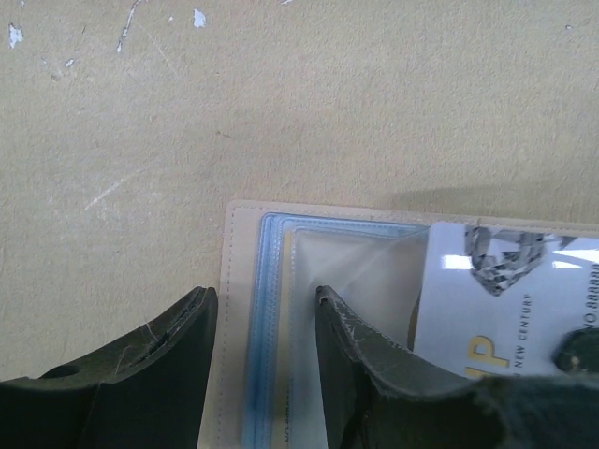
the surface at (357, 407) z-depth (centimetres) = 6.7
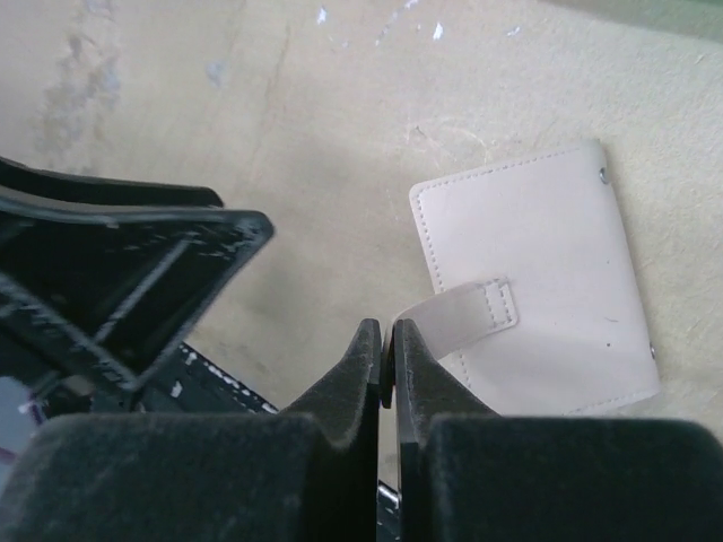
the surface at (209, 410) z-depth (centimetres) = 33.6
